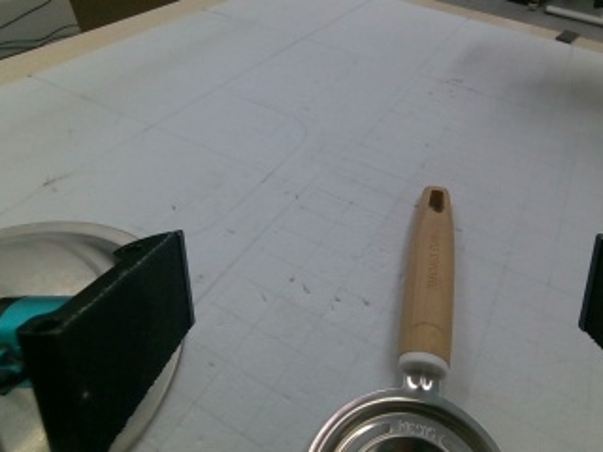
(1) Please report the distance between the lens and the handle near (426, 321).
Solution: About 17 centimeters
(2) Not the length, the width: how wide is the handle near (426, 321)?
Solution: About 2 centimeters
